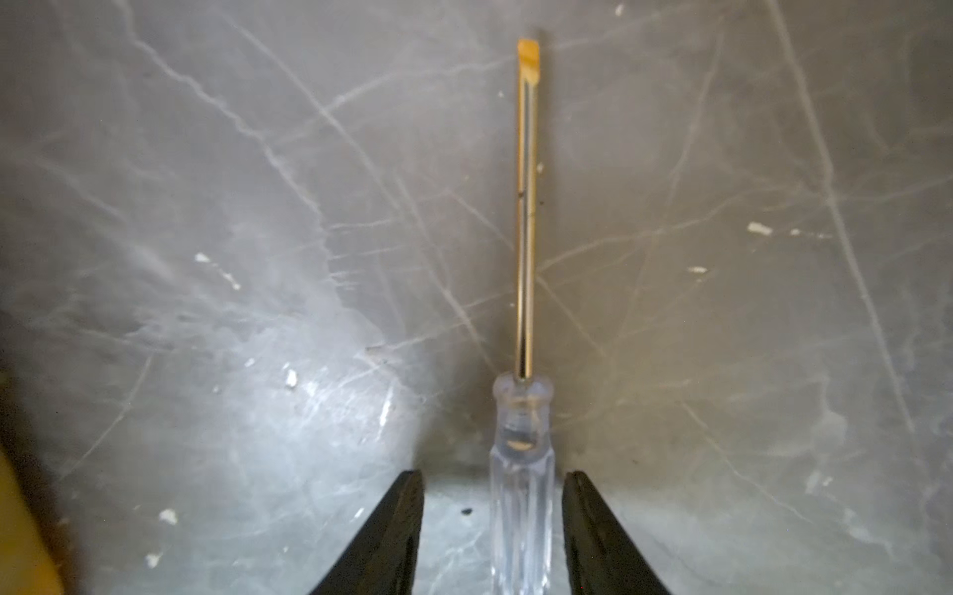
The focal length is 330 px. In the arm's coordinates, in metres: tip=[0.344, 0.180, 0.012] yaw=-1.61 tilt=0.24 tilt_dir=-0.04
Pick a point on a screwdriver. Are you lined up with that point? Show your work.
Screwdriver: at (524, 319)
Spot straight below the gripper: (483, 478)
Offset right in the image ≈ 0.011 m
Offset up in the image ≈ 0.046 m
Image right, in the arm's axes = (cos(yaw), sin(yaw)) = (cos(-1.61), sin(-1.61)) = (-0.039, -0.999)
Image up, in the arm's axes = (-sin(yaw), cos(yaw)) = (0.999, -0.039)
Move = offset right × image right + offset up × image up = 0.011 × (-0.039, -0.999) + 0.046 × (0.999, -0.039) = (0.046, -0.013) m
Target = tip + move = (0.344, 0.180) + (0.046, -0.013) = (0.390, 0.167) m
Distance to move = √(0.046² + (-0.013)²) = 0.048 m
Lined up (within 0.02 m)? 0.048 ≥ 0.02, so no
